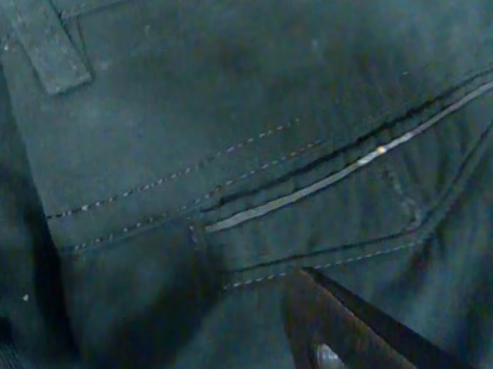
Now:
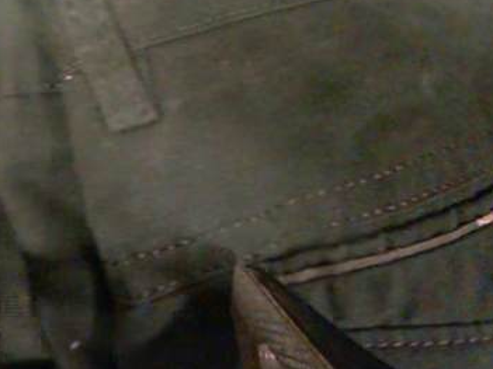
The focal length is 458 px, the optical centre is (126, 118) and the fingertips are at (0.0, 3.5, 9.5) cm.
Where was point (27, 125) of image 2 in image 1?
out of view
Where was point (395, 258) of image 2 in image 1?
[299, 198]
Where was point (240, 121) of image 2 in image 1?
[165, 81]
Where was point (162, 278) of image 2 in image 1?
[104, 230]
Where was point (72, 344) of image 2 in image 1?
[24, 297]
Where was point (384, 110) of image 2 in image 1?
[283, 71]
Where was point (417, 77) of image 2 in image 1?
[308, 43]
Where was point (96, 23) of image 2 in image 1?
out of view
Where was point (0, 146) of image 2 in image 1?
out of view
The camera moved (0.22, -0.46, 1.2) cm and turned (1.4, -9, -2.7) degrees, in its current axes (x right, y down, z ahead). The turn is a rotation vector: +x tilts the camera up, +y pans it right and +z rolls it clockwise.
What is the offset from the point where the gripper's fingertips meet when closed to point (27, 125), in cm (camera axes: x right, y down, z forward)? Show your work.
Same point in image 1: out of view, so can't triangulate
Depth ~ 10.5 cm
Right of the camera = (x - centre x) * depth / focal length = (27 - 126) * 10.5 / 458 = -2.3 cm
Down from the camera = (y - centre y) * depth / focal length = (125 - 118) * 10.5 / 458 = 0.2 cm
Offset = (right, down, depth) - fingertips = (-2.3, 0.2, 10.5) - (0.0, 3.5, 9.5) = (-2.3, -3.3, 1.0) cm
Is that point where the fingertips would close? no
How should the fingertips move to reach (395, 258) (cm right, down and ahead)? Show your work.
Same point in image 1: (299, 198)
Lens distortion: small
Corrected for the turn = (299, 198) rotated by (-1.4, 9, 2.7) degrees = (384, 227)
Shift in y = 227 - 258 = -31 px
Pixels from centre = 227 - 118 = 109 px
Depth = (focal length * move down - pixels from centre * move ahead) / shift = (458 * (-0.46) - 109 * 1.2) / (-31) = (-210.68 - 130.8) / (-31) = -341.48 / (-31) = 11.0 cm
Right of the camera = (x - centre x) * depth / focal length = (395 - 126) * 11.0 / 458 = 6.5 cm
Down from the camera = (y - centre y) * depth / focal length = (258 - 118) * 11.0 / 458 = 3.4 cm
Offset = (right, down, depth) - fingertips = (6.5, 3.4, 11.0) - (0.0, 3.5, 9.5) = (6.5, -0.1, 1.5) cm
Is that point where the fingertips would close? no
